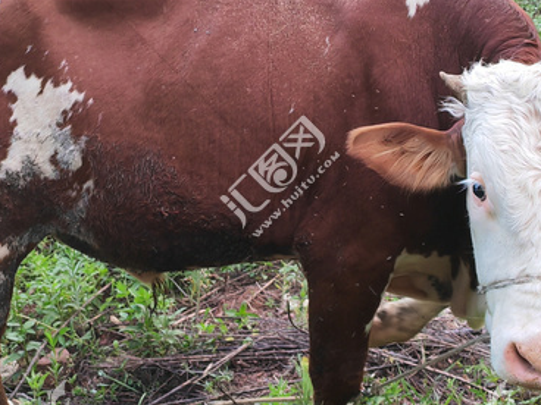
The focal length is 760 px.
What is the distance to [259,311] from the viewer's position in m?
3.94

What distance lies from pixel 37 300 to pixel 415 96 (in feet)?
7.25

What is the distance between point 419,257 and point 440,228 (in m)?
0.15

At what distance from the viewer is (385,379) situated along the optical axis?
334 cm

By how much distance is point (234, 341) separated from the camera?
3.69 m

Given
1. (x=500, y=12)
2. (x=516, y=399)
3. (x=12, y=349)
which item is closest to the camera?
(x=500, y=12)

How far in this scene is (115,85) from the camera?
8.55 ft

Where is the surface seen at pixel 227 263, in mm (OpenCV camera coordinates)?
(-164, 230, 2895)

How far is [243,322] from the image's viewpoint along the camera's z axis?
3.67 m

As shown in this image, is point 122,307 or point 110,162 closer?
point 110,162

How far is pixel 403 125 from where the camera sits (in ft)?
7.27

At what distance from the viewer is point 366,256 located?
101 inches

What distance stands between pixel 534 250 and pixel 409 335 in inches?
51.1

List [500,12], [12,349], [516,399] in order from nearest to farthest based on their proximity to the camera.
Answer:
[500,12]
[516,399]
[12,349]

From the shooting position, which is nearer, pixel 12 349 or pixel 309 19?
pixel 309 19

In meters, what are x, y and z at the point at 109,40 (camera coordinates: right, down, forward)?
(-0.57, -0.58, 2.65)

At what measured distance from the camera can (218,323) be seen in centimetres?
379

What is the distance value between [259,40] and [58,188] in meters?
0.88

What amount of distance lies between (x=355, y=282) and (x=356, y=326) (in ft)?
0.58

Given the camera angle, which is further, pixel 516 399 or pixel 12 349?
pixel 12 349

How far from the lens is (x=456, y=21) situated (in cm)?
261

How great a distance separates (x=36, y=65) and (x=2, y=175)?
0.40 meters

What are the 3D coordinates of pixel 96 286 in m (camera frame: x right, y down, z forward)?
(-0.93, 0.45, 4.06)
